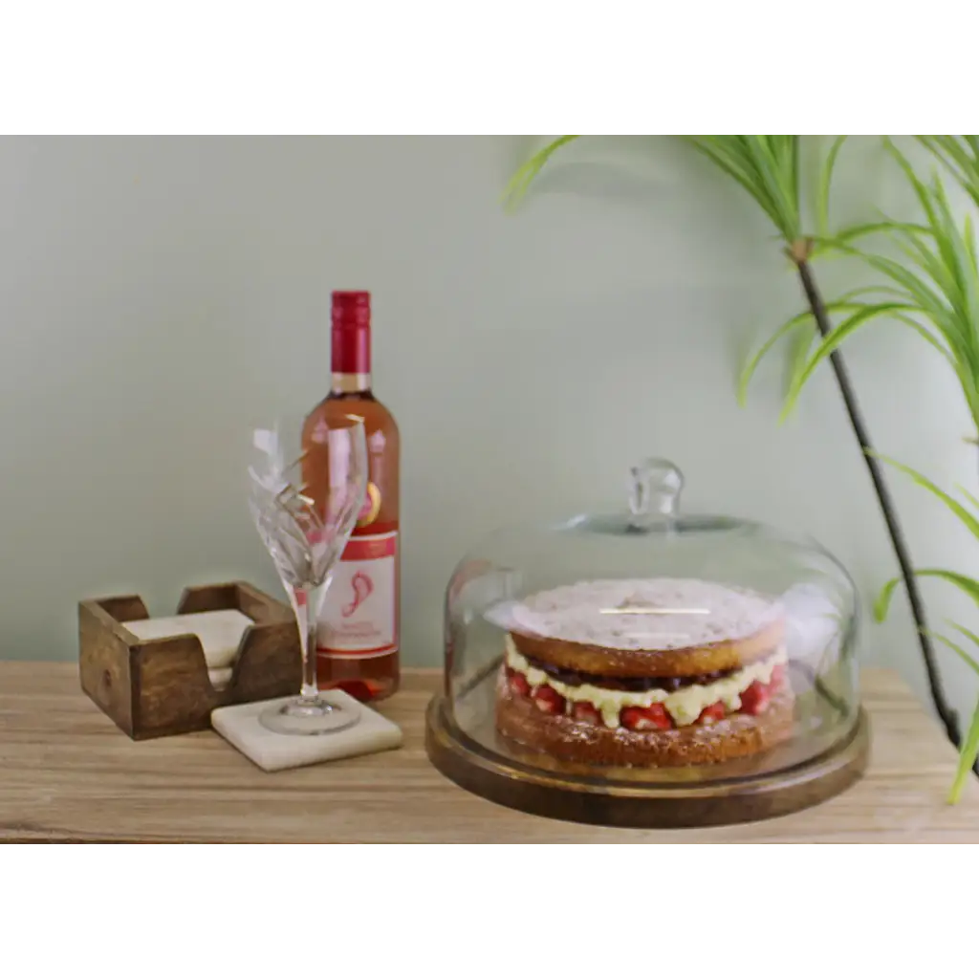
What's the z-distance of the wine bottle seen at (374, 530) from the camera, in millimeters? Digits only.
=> 1313
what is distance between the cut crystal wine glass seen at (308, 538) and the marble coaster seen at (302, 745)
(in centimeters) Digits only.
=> 14.2
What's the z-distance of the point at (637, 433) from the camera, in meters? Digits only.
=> 1.455
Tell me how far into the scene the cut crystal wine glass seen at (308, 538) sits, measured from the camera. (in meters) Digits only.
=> 1.242
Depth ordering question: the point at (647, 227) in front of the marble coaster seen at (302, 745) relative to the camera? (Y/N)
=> N
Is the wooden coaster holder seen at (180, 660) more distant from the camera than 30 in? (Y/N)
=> Y
